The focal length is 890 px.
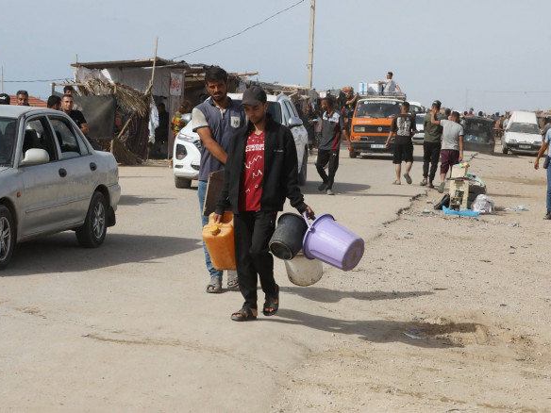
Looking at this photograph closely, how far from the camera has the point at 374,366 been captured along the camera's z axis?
20.2 ft

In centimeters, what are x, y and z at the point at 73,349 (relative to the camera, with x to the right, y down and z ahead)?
(-135, 95, 590)

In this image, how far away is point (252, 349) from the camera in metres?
6.22

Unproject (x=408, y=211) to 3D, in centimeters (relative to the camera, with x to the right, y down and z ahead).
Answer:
(244, 10, 1637)

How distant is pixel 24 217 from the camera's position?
8.89 metres

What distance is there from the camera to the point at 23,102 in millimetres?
13577

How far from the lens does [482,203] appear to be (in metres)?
17.0

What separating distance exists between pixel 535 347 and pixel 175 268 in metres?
3.80

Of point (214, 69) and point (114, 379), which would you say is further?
point (214, 69)

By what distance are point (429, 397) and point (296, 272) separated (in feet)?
6.42

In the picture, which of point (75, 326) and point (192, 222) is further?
point (192, 222)

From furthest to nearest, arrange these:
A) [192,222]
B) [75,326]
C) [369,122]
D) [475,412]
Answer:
[369,122] > [192,222] > [75,326] > [475,412]

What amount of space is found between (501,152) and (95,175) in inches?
1626

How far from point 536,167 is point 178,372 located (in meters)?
13.9

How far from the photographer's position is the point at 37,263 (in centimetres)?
911

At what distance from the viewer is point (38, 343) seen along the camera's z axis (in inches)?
237

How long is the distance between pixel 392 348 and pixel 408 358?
0.32m

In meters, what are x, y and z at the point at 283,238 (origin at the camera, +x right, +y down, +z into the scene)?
(0.06, 0.23, 6.55)

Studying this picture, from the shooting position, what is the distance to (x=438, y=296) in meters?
8.93

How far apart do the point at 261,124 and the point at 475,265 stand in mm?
5140

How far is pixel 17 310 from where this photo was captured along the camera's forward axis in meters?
6.99

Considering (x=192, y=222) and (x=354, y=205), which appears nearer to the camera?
(x=192, y=222)

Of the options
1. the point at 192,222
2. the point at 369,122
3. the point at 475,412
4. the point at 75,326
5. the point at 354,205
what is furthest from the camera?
the point at 369,122
